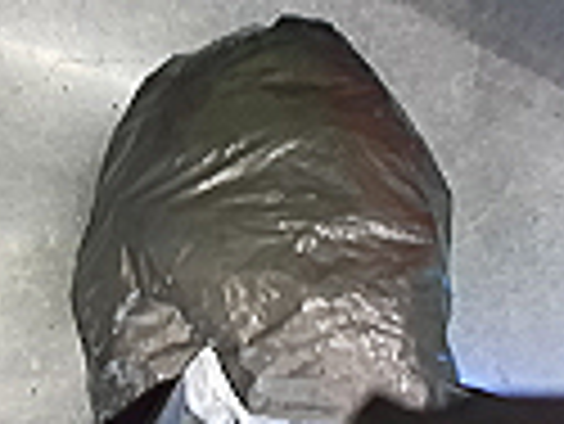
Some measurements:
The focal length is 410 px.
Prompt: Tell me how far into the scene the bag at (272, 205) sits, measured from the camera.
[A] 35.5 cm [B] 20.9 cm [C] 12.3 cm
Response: B

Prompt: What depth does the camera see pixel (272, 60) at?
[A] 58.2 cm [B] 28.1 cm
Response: B

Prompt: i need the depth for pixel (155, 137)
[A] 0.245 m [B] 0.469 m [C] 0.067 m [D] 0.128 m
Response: A

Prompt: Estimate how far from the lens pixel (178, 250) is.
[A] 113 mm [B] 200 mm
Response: B

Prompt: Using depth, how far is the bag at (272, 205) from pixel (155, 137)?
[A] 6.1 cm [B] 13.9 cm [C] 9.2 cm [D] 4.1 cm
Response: C

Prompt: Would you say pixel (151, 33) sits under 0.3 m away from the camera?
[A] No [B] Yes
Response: A

